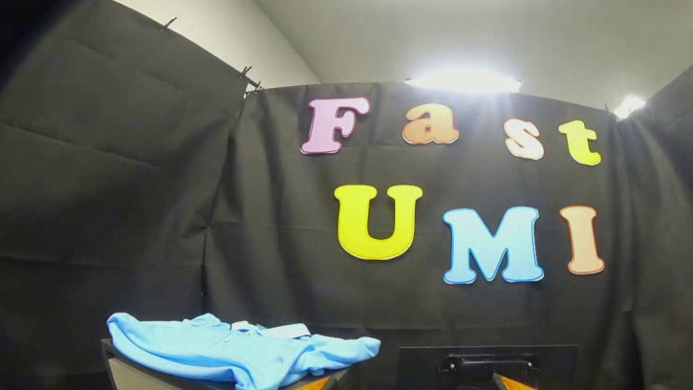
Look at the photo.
light blue garment pixel	[241, 351]
